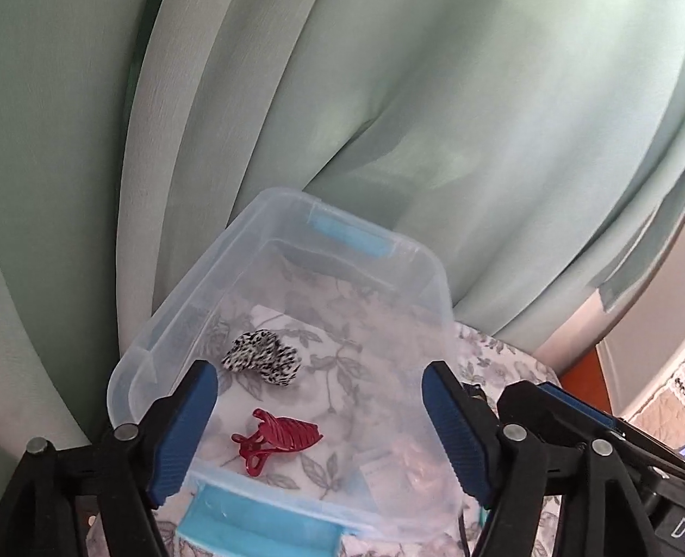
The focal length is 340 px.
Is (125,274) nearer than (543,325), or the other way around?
(125,274)

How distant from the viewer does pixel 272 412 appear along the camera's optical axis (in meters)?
0.294

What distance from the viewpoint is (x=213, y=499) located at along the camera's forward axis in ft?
0.408

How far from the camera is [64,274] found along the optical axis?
0.677 feet

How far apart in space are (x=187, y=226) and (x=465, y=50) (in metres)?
0.353

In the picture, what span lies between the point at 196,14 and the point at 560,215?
0.500m

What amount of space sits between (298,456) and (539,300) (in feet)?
1.546

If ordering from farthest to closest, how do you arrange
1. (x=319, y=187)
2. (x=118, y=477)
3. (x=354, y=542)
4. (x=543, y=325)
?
(x=543, y=325) → (x=319, y=187) → (x=354, y=542) → (x=118, y=477)

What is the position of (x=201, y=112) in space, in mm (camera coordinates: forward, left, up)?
(250, 121, 147)

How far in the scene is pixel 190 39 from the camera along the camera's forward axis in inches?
6.14

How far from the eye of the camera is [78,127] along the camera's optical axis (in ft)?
0.508

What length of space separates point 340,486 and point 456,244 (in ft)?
1.186

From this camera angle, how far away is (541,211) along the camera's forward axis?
1.376 ft

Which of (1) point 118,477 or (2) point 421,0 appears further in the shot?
(2) point 421,0

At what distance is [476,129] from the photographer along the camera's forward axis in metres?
0.351

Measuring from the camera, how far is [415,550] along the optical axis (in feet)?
0.764

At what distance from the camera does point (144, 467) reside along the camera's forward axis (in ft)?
0.192

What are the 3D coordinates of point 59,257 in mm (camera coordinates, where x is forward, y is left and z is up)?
(193, 221, 17)

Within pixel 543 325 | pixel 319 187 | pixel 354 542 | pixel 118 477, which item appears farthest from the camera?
pixel 543 325

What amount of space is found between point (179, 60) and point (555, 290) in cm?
59.9

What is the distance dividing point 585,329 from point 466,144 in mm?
402

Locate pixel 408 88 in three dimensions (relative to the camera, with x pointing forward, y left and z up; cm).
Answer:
(30.8, -7.2, 19.8)
